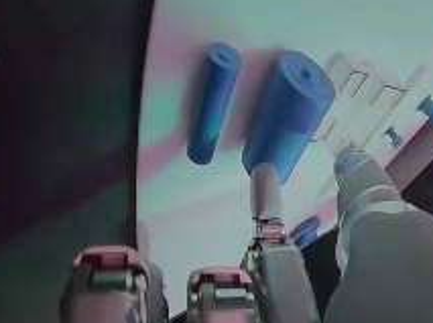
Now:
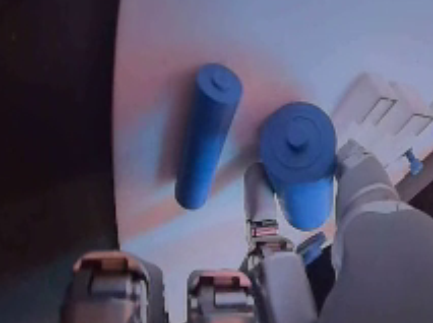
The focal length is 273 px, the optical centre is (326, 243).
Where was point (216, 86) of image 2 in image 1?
[222, 58]
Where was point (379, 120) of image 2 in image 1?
[354, 93]
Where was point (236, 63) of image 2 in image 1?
[238, 42]
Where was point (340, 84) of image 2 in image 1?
[322, 61]
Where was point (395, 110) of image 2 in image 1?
[368, 83]
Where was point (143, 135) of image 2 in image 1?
[164, 99]
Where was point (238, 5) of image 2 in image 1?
out of view
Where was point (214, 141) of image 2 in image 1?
[221, 100]
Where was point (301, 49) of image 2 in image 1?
[286, 32]
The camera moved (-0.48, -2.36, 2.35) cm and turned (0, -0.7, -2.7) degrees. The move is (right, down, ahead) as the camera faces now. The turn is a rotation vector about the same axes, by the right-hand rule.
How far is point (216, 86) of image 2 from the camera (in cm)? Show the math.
Same point in image 1: (222, 58)
Lens distortion: too large to triangulate
Estimated depth ≈ 6.9 cm
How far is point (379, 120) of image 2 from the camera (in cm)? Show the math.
Same point in image 1: (354, 93)
Lens distortion: too large to triangulate
Estimated depth ≈ 14.6 cm
